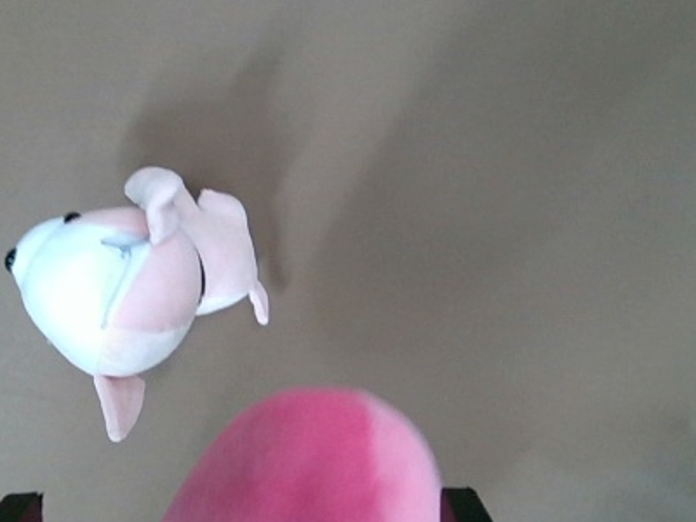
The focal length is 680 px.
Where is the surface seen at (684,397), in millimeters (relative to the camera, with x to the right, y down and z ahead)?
(303, 124, 638)

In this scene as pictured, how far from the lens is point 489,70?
0.51m

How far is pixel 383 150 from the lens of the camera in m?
0.52

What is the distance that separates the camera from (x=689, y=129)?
0.54m

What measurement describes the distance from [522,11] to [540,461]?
1.321ft

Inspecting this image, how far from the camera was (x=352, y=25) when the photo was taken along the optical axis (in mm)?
484

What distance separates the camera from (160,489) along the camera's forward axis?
0.62m

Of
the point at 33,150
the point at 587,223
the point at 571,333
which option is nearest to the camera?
the point at 33,150

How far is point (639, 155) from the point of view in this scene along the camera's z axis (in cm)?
54.5

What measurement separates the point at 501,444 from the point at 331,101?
1.160ft

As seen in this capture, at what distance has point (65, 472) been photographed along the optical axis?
60.1 centimetres

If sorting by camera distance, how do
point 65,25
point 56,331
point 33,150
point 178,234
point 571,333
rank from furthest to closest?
1. point 571,333
2. point 33,150
3. point 65,25
4. point 178,234
5. point 56,331

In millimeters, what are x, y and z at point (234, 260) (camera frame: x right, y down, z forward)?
(-82, -1, 478)

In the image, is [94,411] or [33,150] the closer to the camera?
[33,150]

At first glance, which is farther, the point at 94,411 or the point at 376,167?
the point at 94,411

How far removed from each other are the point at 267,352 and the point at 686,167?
369 mm

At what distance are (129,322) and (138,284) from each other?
22 millimetres

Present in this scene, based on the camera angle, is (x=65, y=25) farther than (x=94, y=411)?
No

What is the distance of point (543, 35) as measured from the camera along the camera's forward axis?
50.2 cm

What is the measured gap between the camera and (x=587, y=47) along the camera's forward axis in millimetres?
509

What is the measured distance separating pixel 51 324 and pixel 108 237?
0.06 meters

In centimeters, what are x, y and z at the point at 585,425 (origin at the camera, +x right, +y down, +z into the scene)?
(21.6, 15.1, 63.8)

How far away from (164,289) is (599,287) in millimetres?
376
